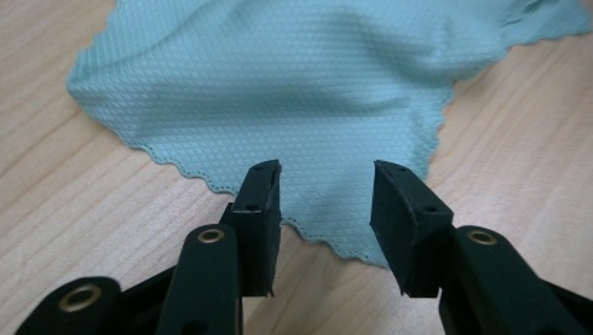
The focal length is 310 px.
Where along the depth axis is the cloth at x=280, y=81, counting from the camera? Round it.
Approximately 13 centimetres.
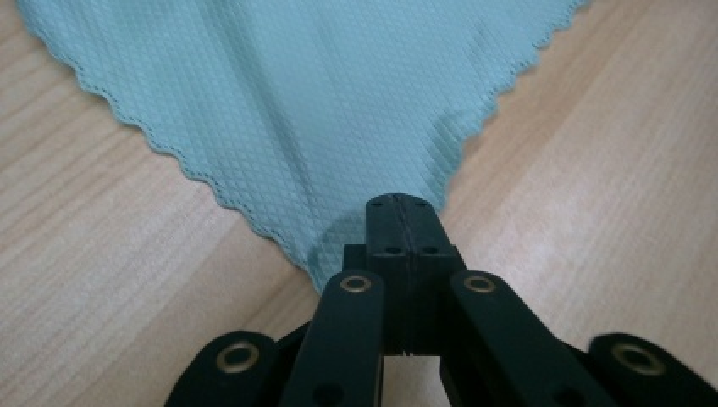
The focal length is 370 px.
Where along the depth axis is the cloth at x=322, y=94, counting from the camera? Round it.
Approximately 13 centimetres.
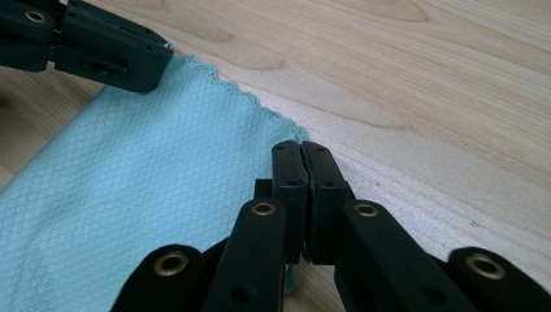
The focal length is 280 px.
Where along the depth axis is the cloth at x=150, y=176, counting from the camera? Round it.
Approximately 11 centimetres.
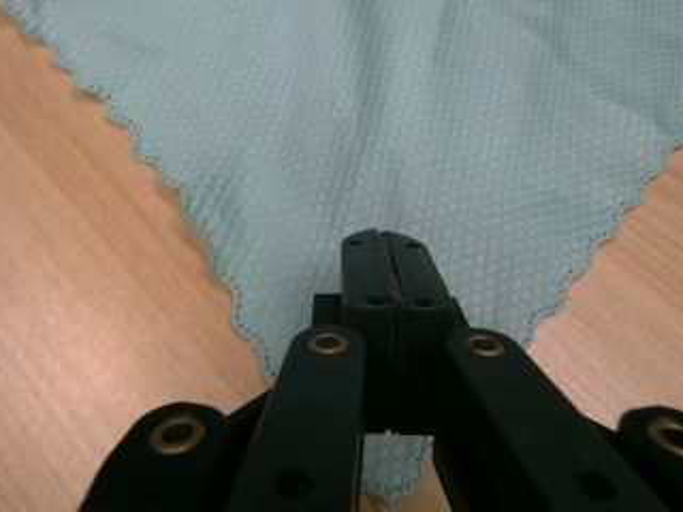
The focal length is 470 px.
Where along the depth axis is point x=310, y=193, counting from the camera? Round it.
Approximately 12 centimetres.
